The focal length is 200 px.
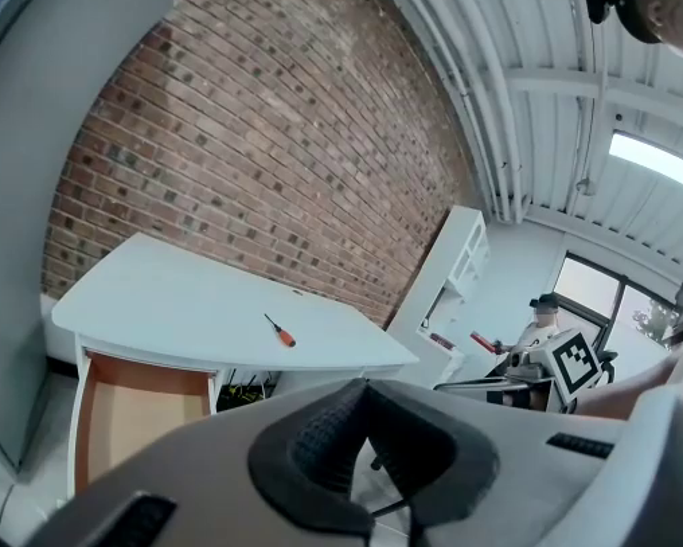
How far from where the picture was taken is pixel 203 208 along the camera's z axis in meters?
0.73

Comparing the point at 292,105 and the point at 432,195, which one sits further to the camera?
the point at 432,195

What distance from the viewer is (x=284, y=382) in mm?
1095

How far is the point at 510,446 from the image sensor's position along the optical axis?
0.115ft

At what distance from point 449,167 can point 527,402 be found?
1.89 metres

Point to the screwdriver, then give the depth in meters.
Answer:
(281, 331), 0.535 meters

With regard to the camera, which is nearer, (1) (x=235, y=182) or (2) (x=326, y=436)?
(2) (x=326, y=436)

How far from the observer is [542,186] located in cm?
168.5

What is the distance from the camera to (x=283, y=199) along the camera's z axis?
0.90 m

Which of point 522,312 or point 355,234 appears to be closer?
point 355,234

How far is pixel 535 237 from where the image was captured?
2.00 metres

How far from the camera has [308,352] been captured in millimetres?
534

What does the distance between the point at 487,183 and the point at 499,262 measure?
1.03m

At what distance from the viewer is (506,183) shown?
65.43 inches

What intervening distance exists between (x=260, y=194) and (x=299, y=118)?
38.2 centimetres

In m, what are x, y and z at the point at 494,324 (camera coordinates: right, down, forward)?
(1.804, 0.609, 1.983)

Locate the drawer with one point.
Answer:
[132, 414]

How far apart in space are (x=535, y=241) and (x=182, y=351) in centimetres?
335.3

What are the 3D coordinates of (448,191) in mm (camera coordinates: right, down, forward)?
(955, -758, 1624)
